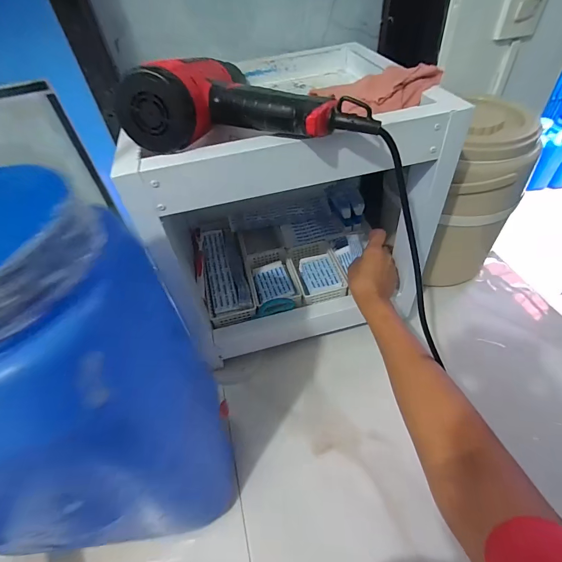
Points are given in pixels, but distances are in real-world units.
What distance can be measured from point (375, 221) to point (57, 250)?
0.559 m

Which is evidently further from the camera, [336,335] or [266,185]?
[336,335]

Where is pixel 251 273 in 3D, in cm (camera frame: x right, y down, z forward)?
(-5.2, -1.3, 58.1)

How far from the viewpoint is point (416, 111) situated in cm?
34.0

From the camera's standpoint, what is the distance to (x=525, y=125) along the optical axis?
0.466m

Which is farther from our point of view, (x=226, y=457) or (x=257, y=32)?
(x=257, y=32)

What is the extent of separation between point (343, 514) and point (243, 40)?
2.272 feet

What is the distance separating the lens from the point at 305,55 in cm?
52.1

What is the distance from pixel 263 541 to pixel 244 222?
497 millimetres

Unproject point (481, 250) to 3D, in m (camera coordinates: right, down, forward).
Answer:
(0.359, -0.055, 0.595)

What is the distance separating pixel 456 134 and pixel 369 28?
1.084 ft

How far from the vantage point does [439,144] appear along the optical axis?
0.353m

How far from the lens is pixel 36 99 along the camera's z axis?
0.466 meters

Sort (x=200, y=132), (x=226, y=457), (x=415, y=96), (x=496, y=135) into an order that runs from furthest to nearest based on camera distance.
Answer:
(x=496, y=135)
(x=226, y=457)
(x=415, y=96)
(x=200, y=132)

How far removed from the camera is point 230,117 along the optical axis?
1.070ft

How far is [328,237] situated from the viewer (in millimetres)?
619

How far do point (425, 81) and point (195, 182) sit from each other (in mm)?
284

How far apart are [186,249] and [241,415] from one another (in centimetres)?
31.6

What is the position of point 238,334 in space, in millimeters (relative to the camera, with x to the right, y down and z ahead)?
(-67, 85, 531)

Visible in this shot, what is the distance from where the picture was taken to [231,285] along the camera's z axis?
0.561 m

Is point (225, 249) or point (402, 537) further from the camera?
point (225, 249)

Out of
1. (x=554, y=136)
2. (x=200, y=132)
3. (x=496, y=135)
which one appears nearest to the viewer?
(x=200, y=132)

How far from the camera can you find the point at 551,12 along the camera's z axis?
0.522 meters
